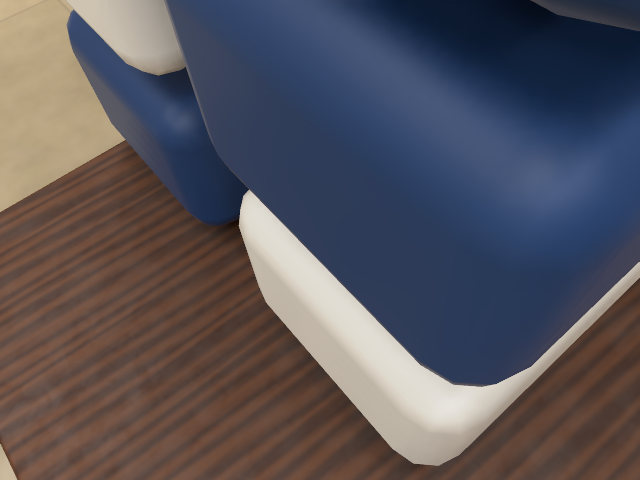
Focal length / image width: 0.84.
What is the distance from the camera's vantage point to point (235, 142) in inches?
15.29

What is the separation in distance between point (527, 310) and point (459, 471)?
45.9 cm

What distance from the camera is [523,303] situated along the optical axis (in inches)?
9.47

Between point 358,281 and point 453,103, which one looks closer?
point 453,103

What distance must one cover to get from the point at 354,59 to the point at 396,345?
276 millimetres

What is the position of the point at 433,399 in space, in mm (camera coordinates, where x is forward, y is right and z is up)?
(437, 91, -128)

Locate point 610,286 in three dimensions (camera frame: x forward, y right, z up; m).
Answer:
(0.337, 0.180, -0.029)

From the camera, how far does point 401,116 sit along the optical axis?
22.6 cm

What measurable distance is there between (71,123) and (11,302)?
1.636 ft

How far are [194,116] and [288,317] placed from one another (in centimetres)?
25.4

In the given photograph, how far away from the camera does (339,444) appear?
25.82 inches

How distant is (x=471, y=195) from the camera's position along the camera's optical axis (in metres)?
0.209

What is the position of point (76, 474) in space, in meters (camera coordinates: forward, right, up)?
(0.655, -0.294, -0.283)

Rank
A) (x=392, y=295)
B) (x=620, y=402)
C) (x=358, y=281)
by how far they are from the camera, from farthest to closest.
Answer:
(x=620, y=402), (x=358, y=281), (x=392, y=295)

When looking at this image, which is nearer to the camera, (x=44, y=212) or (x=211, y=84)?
(x=211, y=84)

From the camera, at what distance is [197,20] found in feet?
1.025

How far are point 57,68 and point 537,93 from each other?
1290 millimetres

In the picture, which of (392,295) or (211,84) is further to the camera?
(211,84)

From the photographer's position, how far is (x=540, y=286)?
0.226 meters

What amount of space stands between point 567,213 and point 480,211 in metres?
0.031

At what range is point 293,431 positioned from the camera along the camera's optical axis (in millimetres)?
667

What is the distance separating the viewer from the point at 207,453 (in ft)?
2.162

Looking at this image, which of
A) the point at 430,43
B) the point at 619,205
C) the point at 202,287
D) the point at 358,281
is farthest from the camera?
the point at 202,287
